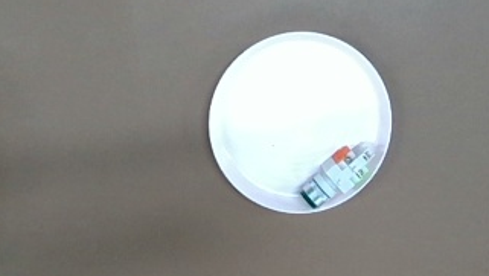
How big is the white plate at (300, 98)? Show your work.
True size ≈ 18.5 cm
Edge pixels: (209, 122), (390, 122)
Size in the image = 390 − 209 = 181 px
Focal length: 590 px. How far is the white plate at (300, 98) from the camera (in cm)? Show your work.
Depth = focal length × true size ÷ size in the image = 590 × 18.5 ÷ 181 = 60.3 cm
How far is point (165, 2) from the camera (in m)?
0.592
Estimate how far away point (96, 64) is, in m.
0.604
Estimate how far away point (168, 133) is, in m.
0.616
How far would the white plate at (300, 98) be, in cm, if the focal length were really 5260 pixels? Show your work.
Depth = focal length × true size ÷ size in the image = 5260 × 18.5 ÷ 181 = 537.6 cm
